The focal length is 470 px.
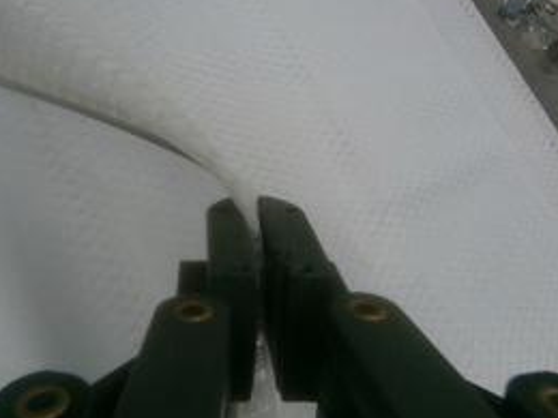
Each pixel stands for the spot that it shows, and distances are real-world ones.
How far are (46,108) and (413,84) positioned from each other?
0.748 ft

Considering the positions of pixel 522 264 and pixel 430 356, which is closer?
pixel 430 356

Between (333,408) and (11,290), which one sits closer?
(333,408)

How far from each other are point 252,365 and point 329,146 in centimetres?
19.1

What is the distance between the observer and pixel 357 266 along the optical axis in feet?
0.787

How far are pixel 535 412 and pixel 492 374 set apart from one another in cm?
22.6

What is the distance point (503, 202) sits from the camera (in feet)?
1.040

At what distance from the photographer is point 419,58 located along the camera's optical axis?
0.328 m

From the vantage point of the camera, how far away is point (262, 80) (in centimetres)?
25.3

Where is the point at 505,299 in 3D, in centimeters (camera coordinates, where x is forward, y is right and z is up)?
(28.6, 12.6, -5.1)

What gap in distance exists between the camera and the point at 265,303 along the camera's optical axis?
0.090 meters

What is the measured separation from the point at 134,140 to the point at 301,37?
133 millimetres

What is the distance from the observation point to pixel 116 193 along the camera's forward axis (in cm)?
18.8

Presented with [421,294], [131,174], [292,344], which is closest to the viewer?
[292,344]

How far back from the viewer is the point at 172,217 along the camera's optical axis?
0.197 meters

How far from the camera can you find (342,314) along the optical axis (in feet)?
0.241

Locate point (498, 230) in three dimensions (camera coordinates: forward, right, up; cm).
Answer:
(30.5, 13.1, -1.3)
